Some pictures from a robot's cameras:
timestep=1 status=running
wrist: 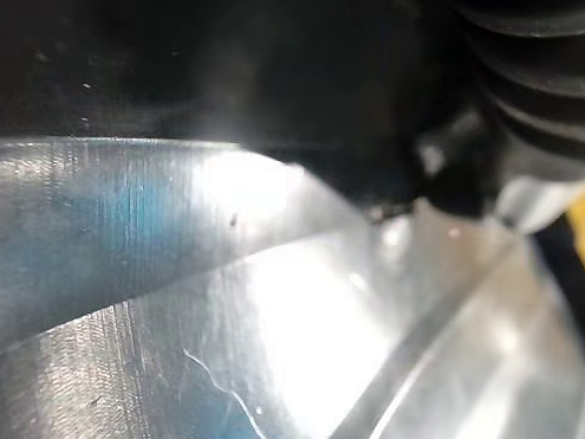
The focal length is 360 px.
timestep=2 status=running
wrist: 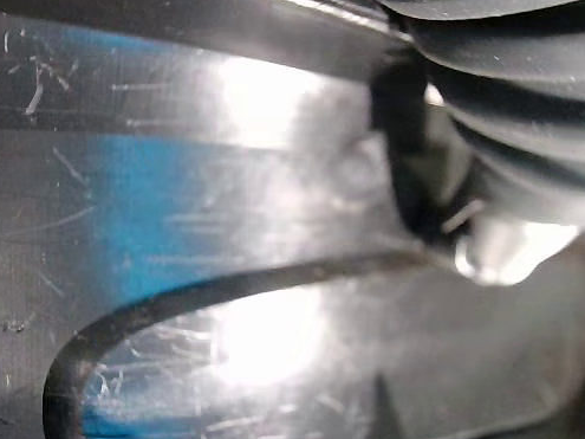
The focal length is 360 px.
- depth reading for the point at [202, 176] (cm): 9.7
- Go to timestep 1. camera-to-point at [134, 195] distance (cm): 7.4
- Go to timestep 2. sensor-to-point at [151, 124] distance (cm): 9.0
